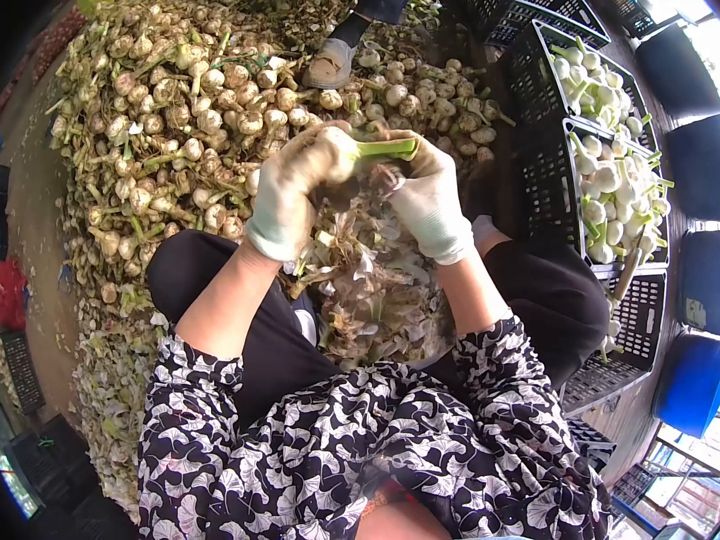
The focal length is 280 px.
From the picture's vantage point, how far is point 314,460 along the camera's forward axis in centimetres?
17.3

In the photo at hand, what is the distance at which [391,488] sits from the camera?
0.158m

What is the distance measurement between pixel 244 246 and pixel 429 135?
0.556 metres

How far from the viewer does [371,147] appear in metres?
0.225

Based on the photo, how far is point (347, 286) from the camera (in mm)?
583

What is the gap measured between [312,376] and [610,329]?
798mm

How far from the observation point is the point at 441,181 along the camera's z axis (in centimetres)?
22.2

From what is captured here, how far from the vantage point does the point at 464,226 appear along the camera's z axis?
0.803 ft

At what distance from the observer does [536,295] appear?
33.3 centimetres

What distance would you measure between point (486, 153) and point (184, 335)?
67.3 cm

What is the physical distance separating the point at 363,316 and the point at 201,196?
456 mm

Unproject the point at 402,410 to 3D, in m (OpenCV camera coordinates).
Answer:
(0.041, 0.141, 0.252)

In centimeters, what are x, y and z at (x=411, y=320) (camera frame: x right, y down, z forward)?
(11.2, 11.1, 59.7)

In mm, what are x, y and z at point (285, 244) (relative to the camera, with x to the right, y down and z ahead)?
(-65, -22, 236)

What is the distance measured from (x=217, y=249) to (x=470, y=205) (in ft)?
1.754

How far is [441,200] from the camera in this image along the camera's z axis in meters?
0.225

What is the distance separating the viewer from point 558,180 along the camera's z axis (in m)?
0.417

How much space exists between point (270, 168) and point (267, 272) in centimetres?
9.4
